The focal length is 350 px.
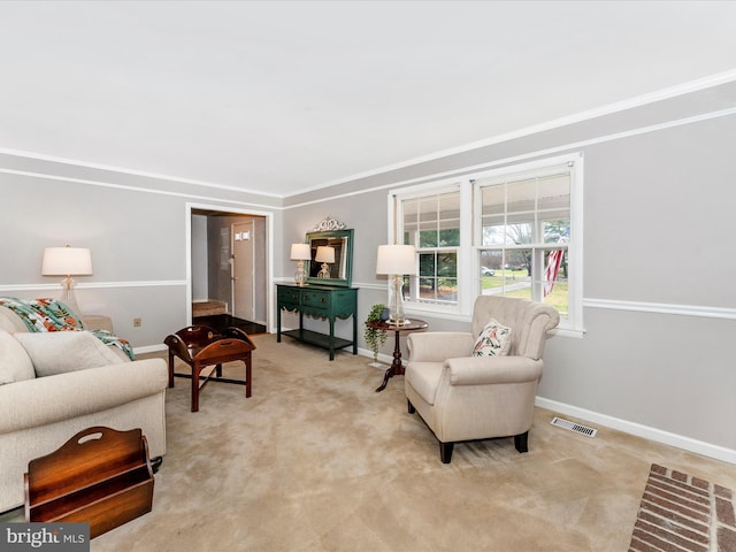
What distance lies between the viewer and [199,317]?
705cm

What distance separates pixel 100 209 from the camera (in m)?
4.14

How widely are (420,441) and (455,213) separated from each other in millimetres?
2199

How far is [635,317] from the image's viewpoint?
2.45 metres

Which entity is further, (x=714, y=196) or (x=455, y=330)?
(x=455, y=330)

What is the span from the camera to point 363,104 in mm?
2490

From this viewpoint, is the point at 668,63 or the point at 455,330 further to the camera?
the point at 455,330

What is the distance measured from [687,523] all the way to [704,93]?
244 centimetres

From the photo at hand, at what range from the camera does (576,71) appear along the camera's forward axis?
81.8 inches

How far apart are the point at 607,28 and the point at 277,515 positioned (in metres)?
2.86

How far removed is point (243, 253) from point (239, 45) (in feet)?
17.4

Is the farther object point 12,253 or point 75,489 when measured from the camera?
point 12,253

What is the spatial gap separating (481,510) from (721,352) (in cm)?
182

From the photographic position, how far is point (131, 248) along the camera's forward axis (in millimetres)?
4387

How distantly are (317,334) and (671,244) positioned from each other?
3946 mm

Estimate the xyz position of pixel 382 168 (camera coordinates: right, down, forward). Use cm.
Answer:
(17, -128, 413)

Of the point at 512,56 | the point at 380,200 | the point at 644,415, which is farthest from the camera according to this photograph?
the point at 380,200

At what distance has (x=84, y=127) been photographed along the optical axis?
2.94 m

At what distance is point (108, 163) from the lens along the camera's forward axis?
13.3 feet

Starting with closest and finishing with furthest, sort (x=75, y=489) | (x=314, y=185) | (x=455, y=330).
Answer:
(x=75, y=489), (x=455, y=330), (x=314, y=185)

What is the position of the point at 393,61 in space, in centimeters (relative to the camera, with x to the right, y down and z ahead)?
(15, -122, 197)

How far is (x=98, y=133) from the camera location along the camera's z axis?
3096mm

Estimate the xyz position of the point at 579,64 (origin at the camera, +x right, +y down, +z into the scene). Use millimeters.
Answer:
(1221, -1221, 2004)
